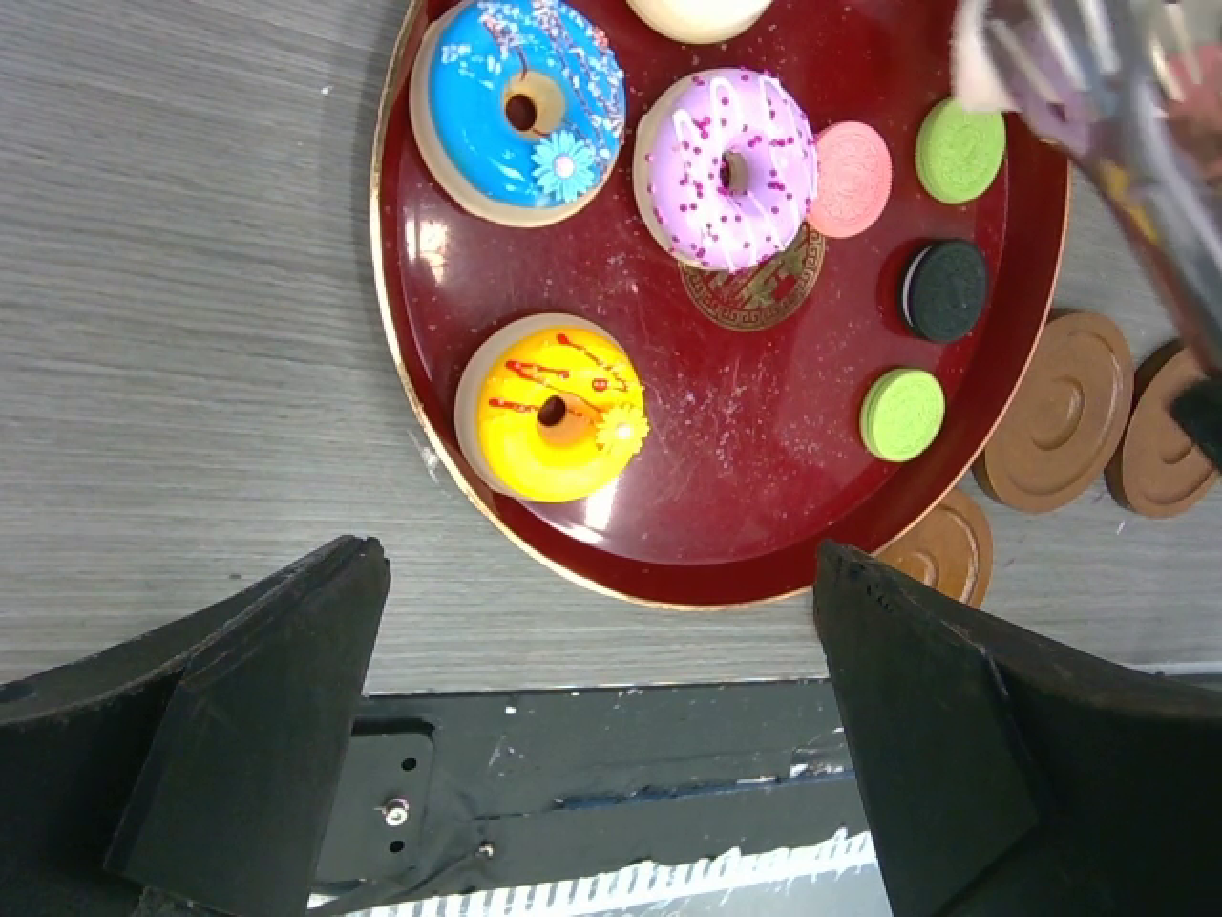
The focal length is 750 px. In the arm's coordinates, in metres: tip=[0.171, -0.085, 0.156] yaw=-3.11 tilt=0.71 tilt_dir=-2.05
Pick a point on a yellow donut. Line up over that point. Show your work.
Yellow donut: pixel (537, 386)
Spot straight below the gripper: (463, 427)
Gap right in the image ≈ 0.023 m
Gap up in the image ≈ 0.014 m
Image right, in the arm's axes = (cos(yaw), sin(yaw)) = (cos(-3.11), sin(-3.11)) = (-1.000, -0.032)
Image up, in the arm's axes = (-sin(yaw), cos(yaw)) = (0.032, -1.000)
Move = gap right × image right + gap up × image up = 0.023 × (-1.000, -0.032) + 0.014 × (0.032, -1.000) = (-0.023, -0.015) m
Target = tip + move = (0.171, -0.085) + (-0.023, -0.015) = (0.148, -0.100) m
Length of the move = √((-0.023)² + (-0.015)²) = 0.027 m
Lined up to begin with (within 0.02 m)? 0.027 ≥ 0.02, so no
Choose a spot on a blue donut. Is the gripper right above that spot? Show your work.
Blue donut: pixel (499, 46)
Spot straight below the gripper: (463, 427)
Gap right in the image ≈ 0.014 m
Gap up in the image ≈ 0.116 m
Image right, in the arm's axes = (cos(yaw), sin(yaw)) = (cos(-3.11), sin(-3.11)) = (-1.000, -0.032)
Image up, in the arm's axes = (-sin(yaw), cos(yaw)) = (0.032, -1.000)
Move = gap right × image right + gap up × image up = 0.014 × (-1.000, -0.032) + 0.116 × (0.032, -1.000) = (-0.010, -0.116) m
Target = tip + move = (0.171, -0.085) + (-0.010, -0.116) = (0.161, -0.201) m
Length of the move = √((-0.010)² + (-0.116)²) = 0.116 m
Lined up (within 0.02 m)? 0.116 ≥ 0.02, so no
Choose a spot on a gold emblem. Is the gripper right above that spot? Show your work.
Gold emblem: pixel (749, 300)
Spot straight below the gripper: (463, 427)
Gap right in the image ≈ 0.124 m
Gap up in the image ≈ 0.039 m
Image right, in the arm's axes = (cos(yaw), sin(yaw)) = (cos(-3.11), sin(-3.11)) = (-1.000, -0.032)
Image up, in the arm's axes = (-sin(yaw), cos(yaw)) = (0.032, -1.000)
Move = gap right × image right + gap up × image up = 0.124 × (-1.000, -0.032) + 0.039 × (0.032, -1.000) = (-0.123, -0.043) m
Target = tip + move = (0.171, -0.085) + (-0.123, -0.043) = (0.048, -0.128) m
Length of the move = √((-0.123)² + (-0.043)²) = 0.130 m
Lined up (within 0.02 m)? 0.130 ≥ 0.02, so no
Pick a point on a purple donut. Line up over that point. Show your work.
Purple donut: pixel (722, 167)
Spot straight below the gripper: (463, 427)
Gap right in the image ≈ 0.103 m
Gap up in the image ≈ 0.089 m
Image right, in the arm's axes = (cos(yaw), sin(yaw)) = (cos(-3.11), sin(-3.11)) = (-1.000, -0.032)
Image up, in the arm's axes = (-sin(yaw), cos(yaw)) = (0.032, -1.000)
Move = gap right × image right + gap up × image up = 0.103 × (-1.000, -0.032) + 0.089 × (0.032, -1.000) = (-0.100, -0.092) m
Target = tip + move = (0.171, -0.085) + (-0.100, -0.092) = (0.071, -0.177) m
Length of the move = √((-0.100)² + (-0.092)²) = 0.136 m
Lined up to begin with (within 0.02 m)? 0.136 ≥ 0.02, so no
